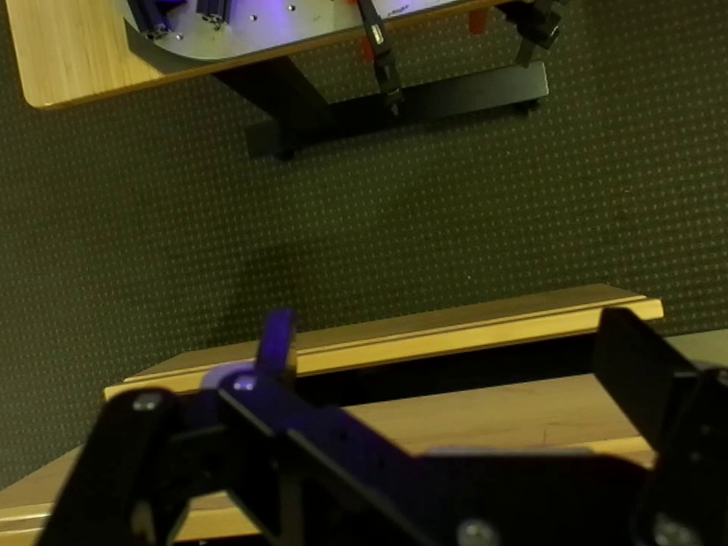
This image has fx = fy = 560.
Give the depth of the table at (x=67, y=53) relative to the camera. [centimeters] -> ~59.1 centimeters
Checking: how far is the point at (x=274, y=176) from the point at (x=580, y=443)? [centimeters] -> ~110.4 centimeters
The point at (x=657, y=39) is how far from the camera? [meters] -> ~1.232 meters
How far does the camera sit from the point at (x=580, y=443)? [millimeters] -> ~368 millimeters
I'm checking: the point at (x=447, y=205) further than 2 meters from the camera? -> no
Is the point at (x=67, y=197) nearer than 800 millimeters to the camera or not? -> no
